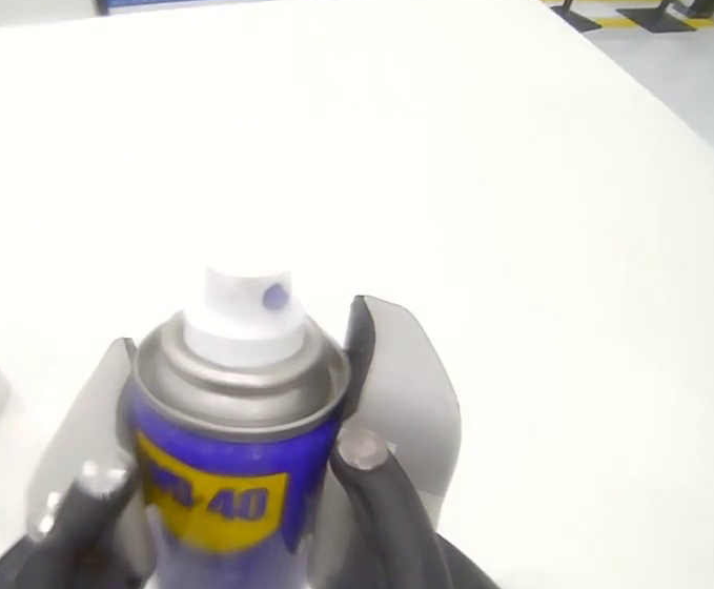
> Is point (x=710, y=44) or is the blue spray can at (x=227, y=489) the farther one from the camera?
Point (x=710, y=44) sits farther back.
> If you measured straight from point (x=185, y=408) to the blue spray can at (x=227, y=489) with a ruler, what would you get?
Straight line: 1.7 cm.
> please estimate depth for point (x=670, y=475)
Approximately 23.8 cm.
